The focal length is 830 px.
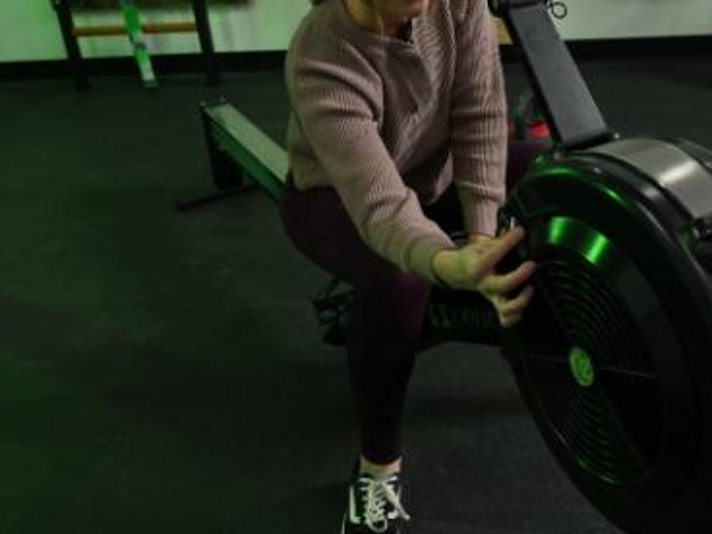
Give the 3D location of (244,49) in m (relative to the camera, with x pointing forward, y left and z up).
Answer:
(4.00, 0.52, 1.04)

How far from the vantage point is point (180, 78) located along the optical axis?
13.4 ft

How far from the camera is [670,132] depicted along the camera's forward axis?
269cm

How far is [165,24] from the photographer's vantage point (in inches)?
155

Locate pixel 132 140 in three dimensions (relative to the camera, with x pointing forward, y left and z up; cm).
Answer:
(330, 85, 49)

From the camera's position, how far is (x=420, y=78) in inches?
47.5

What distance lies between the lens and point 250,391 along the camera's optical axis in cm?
176

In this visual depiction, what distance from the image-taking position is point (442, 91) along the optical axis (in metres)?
1.27

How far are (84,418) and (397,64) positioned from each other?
1020 mm

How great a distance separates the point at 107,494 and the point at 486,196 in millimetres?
852

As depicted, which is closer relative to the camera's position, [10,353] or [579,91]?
[579,91]

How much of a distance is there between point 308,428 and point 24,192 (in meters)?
1.75

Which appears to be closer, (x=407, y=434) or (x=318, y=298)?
(x=407, y=434)

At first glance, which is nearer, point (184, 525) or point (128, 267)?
point (184, 525)

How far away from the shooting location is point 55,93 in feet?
13.3

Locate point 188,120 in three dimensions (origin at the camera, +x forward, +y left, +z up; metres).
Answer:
(3.45, 0.67, 0.60)

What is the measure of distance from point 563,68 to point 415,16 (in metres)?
0.24

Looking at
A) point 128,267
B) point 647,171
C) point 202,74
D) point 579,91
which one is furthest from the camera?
point 202,74

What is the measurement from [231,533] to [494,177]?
2.37 feet

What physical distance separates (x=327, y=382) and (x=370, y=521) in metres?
0.48

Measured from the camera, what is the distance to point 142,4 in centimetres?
400

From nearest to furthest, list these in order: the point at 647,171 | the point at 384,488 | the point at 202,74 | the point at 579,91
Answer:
the point at 647,171, the point at 579,91, the point at 384,488, the point at 202,74

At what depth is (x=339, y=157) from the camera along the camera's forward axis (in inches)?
43.5
